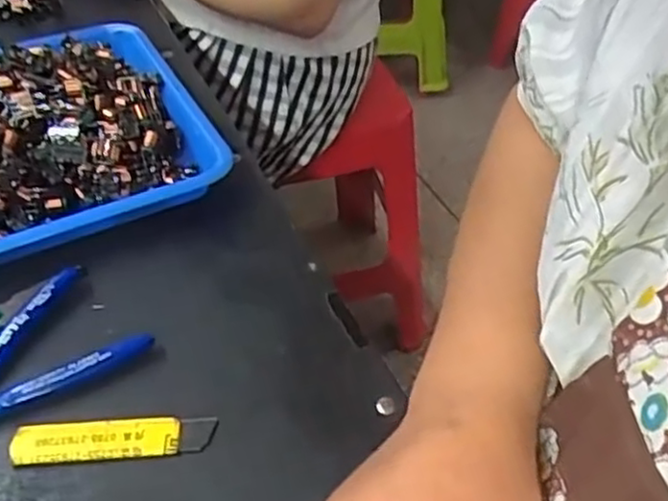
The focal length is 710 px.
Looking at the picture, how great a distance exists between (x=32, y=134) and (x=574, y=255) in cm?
35.8

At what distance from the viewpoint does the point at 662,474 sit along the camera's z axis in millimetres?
201

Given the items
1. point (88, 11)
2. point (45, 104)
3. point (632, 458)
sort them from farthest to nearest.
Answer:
point (88, 11) > point (45, 104) > point (632, 458)

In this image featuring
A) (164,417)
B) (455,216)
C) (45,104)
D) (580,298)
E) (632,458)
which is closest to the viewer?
(632,458)

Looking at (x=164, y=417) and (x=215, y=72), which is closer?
(x=164, y=417)

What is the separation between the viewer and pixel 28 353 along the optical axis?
1.271 ft

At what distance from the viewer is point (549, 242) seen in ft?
0.872

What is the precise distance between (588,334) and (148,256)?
0.282 metres

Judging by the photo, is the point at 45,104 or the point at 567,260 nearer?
the point at 567,260

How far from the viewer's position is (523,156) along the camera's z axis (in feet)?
1.205

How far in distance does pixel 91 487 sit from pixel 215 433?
0.062 meters

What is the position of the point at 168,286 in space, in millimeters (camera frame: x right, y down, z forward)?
(-99, 22, 426)

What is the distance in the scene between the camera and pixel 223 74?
2.646 ft

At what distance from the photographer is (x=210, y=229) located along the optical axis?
18.17 inches

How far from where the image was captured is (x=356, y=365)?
0.386m

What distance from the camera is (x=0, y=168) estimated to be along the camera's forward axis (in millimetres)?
433

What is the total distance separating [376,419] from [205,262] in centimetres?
14.9

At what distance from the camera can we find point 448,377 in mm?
287

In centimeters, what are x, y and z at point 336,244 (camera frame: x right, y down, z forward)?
(0.5, -1.3, 147.6)

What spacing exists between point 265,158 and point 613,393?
688 millimetres

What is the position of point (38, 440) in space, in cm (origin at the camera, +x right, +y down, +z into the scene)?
(-14.5, 9.3, 35.1)

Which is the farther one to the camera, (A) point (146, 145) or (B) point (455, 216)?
(B) point (455, 216)

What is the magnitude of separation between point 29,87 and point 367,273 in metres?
0.688
